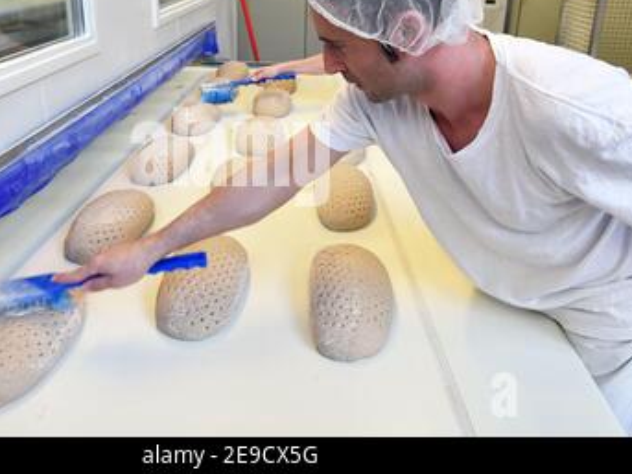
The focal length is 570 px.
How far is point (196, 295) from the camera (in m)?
0.847
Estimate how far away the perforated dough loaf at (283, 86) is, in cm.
204.0
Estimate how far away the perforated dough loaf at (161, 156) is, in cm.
136.0
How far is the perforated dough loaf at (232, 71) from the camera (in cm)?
219.3
